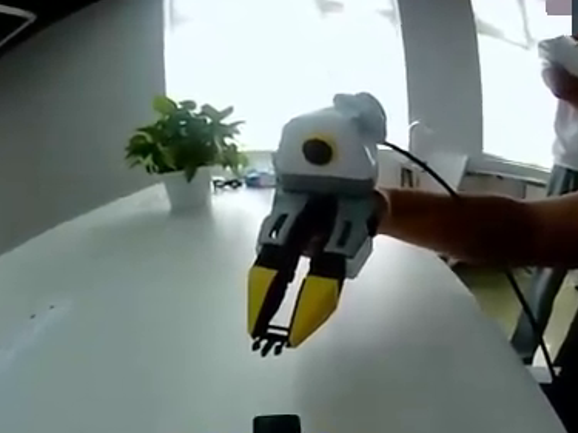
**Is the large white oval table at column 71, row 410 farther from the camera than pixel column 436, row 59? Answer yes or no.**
no

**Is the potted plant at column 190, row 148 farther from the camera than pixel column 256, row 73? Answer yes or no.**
no

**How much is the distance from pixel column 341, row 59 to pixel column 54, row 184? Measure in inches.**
around 100.0 inches

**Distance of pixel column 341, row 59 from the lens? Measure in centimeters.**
around 221.3 centimeters

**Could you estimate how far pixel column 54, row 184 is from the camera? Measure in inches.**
around 92.2 inches

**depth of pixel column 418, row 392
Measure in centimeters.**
around 22.0 centimeters

